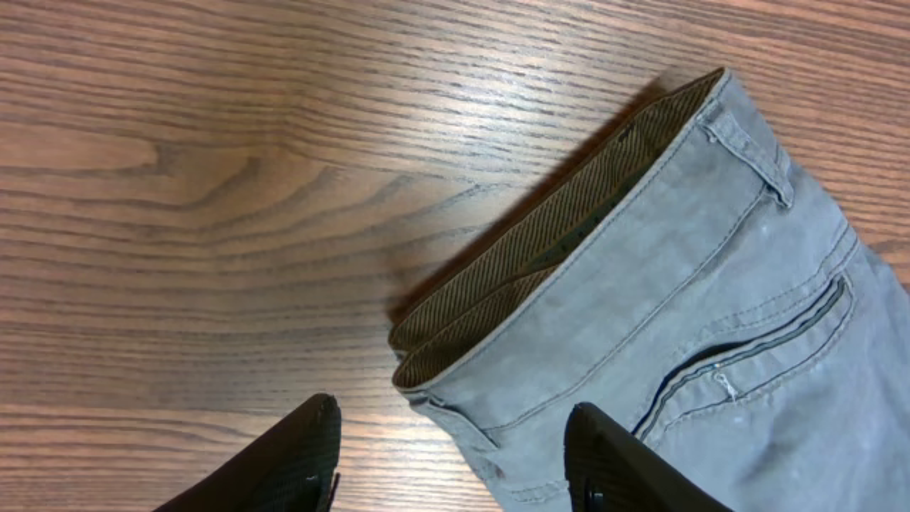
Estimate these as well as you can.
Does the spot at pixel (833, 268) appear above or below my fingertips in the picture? above
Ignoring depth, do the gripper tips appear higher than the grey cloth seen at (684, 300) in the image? no
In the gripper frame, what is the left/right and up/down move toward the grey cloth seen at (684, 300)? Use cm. 10.6 cm to the right, 3.9 cm down
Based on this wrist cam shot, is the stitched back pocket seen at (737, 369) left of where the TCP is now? no
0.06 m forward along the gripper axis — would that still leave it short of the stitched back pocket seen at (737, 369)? yes
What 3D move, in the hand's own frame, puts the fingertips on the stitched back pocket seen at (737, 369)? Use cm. 14.8 cm to the right, 8.6 cm down, 11.9 cm forward
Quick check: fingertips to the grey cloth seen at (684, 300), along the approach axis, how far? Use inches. about 4.4 in
